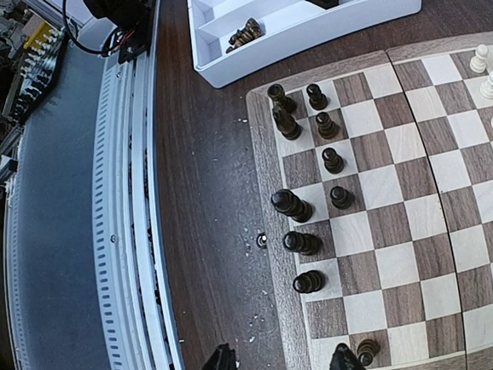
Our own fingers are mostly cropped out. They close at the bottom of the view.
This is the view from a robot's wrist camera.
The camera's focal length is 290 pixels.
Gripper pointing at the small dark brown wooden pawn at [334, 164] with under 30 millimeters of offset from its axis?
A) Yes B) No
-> B
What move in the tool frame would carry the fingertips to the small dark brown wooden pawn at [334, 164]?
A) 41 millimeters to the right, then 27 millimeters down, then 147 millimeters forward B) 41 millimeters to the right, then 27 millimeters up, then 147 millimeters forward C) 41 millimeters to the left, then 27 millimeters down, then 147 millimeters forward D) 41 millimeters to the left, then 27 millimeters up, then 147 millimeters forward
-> B
